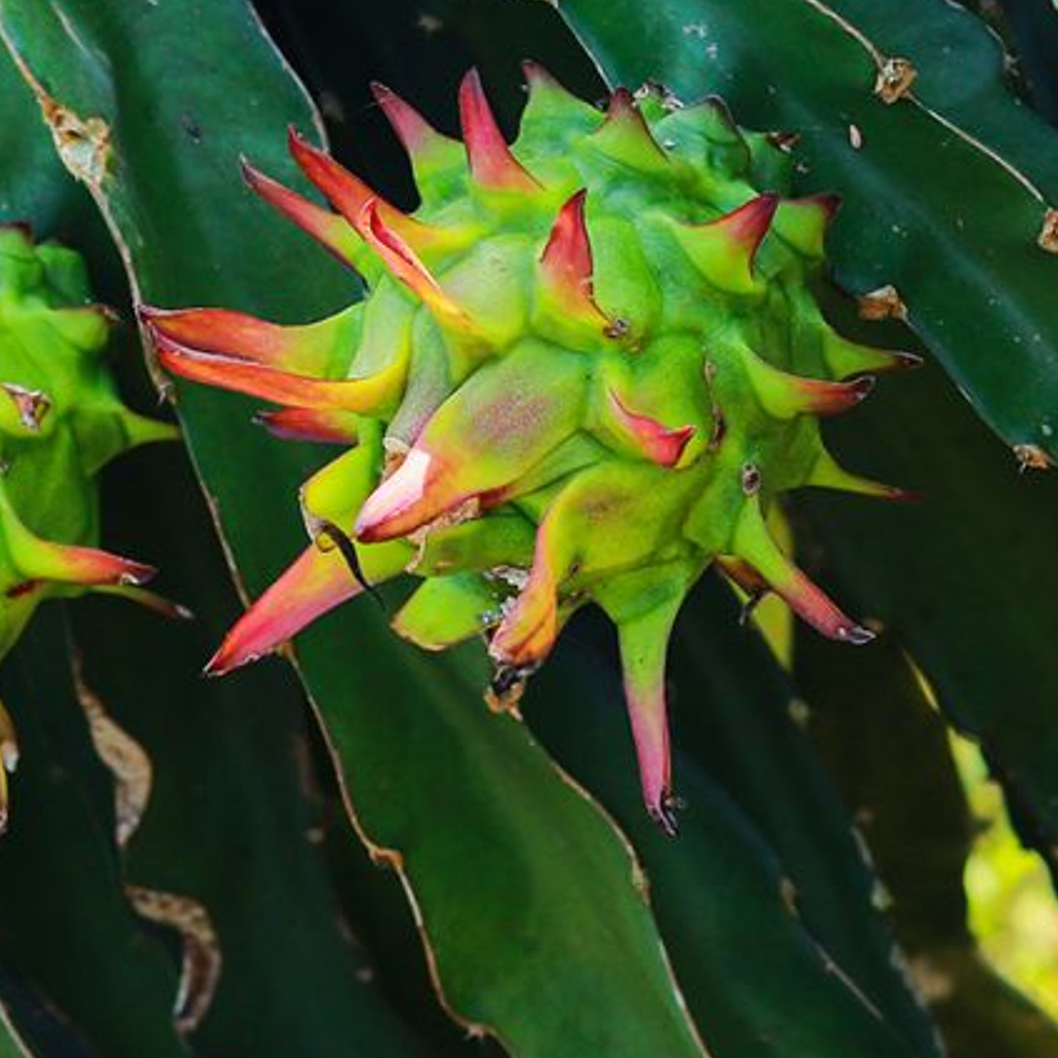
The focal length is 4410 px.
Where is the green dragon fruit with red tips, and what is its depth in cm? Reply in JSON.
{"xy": [554, 383], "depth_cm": 78.8}
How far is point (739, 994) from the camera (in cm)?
93.0
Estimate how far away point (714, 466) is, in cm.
80.4
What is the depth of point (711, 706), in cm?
101.3
